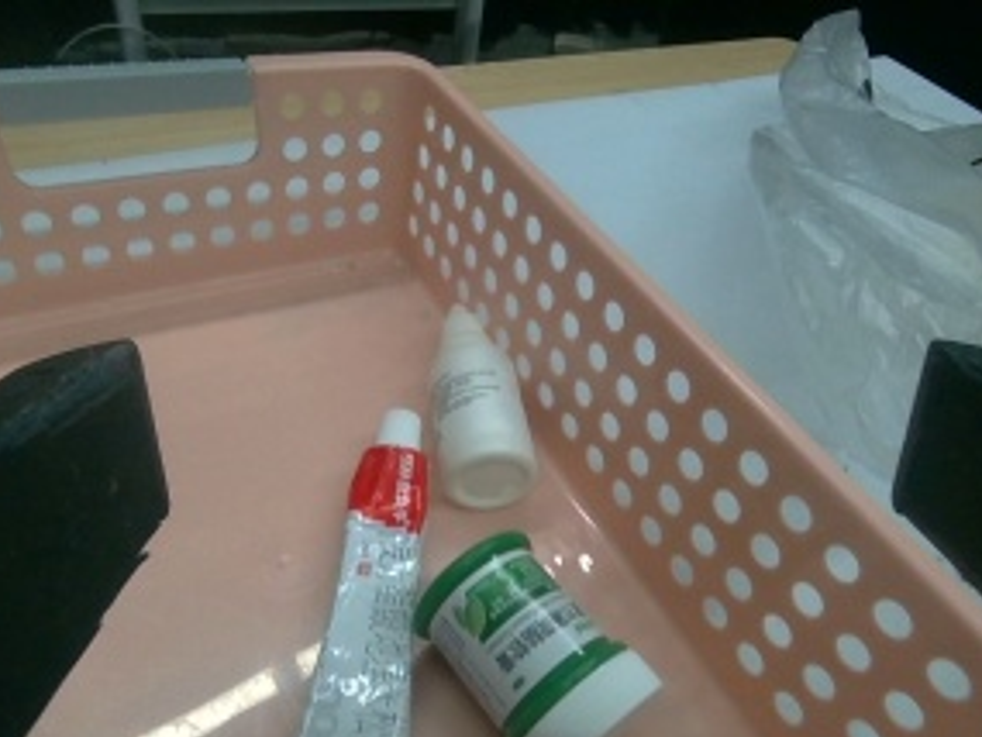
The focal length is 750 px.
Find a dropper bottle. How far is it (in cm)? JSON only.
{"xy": [477, 421], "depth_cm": 23.0}
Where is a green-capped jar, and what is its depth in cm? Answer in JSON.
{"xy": [539, 666], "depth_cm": 17.3}
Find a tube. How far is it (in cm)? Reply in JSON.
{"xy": [360, 673], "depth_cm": 18.9}
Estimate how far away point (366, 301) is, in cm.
30.5
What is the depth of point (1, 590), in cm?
5.9
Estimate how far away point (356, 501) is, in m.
0.220
